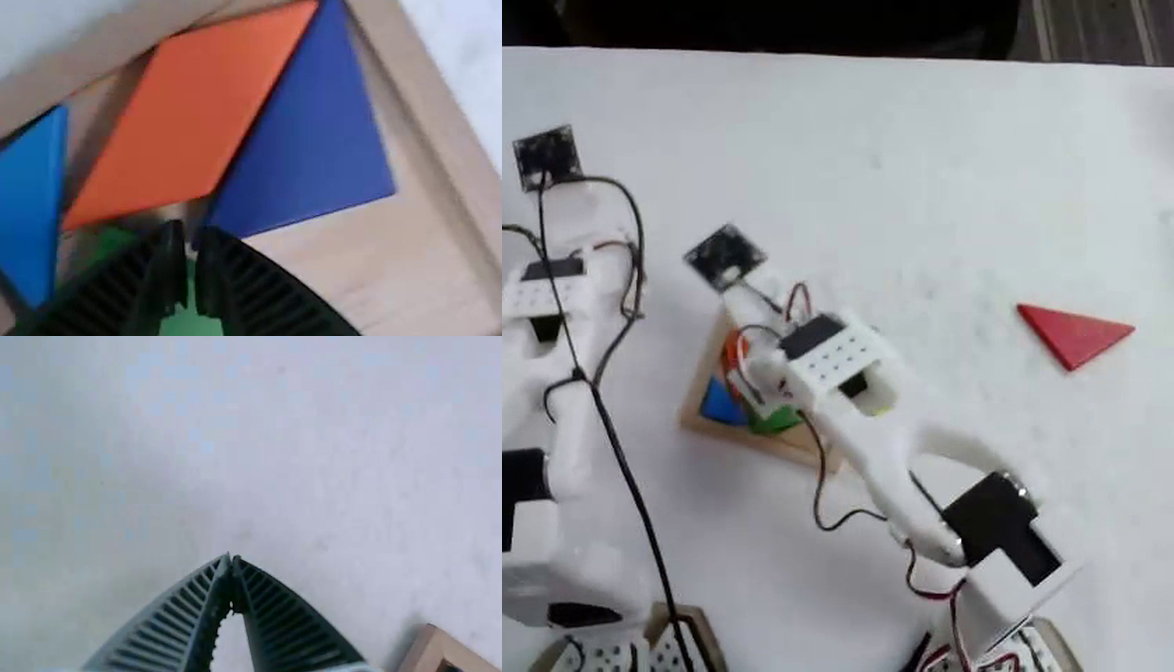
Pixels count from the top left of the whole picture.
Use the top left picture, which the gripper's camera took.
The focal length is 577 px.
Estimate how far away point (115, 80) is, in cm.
13.5
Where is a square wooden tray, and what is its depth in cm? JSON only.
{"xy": [430, 114], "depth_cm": 12.8}
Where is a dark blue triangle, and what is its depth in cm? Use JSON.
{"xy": [308, 138], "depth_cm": 13.0}
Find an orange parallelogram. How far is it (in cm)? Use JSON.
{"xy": [200, 114], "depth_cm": 13.0}
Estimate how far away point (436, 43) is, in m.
0.13
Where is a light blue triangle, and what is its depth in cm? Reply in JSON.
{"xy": [21, 203], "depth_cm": 13.2}
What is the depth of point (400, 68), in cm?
12.7
